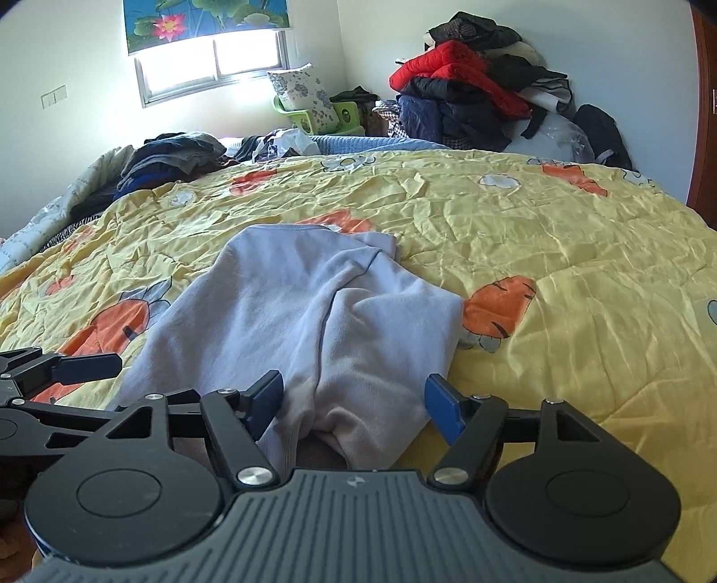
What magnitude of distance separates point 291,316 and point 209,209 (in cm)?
36.7

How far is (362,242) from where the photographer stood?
0.918 ft

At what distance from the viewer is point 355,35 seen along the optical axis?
207.2 centimetres

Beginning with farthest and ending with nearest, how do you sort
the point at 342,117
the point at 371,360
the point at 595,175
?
1. the point at 342,117
2. the point at 595,175
3. the point at 371,360

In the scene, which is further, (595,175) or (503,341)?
(595,175)

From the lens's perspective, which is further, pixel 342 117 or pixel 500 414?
pixel 342 117

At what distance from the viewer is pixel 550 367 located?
173 millimetres

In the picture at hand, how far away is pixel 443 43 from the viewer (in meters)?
1.110

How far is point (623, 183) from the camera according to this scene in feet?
1.380

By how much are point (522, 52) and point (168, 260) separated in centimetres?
183.6

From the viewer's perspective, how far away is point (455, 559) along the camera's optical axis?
3.6cm

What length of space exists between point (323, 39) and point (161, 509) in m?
2.994

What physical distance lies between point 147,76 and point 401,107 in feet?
5.311

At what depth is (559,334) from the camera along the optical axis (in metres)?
0.192

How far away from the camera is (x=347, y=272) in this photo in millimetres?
236

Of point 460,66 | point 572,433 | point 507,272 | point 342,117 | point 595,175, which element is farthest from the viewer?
point 342,117

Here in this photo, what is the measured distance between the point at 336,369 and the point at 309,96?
223.0 centimetres

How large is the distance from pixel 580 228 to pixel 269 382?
0.354 metres

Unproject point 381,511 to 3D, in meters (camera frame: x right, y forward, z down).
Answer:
(0.005, 0.048, 0.035)

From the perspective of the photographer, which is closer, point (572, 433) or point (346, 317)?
point (572, 433)

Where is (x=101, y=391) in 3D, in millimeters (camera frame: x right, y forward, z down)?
(-194, 195, 70)

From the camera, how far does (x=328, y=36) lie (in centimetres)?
211.7

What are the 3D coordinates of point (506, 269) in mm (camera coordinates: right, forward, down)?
(129, 262, -26)
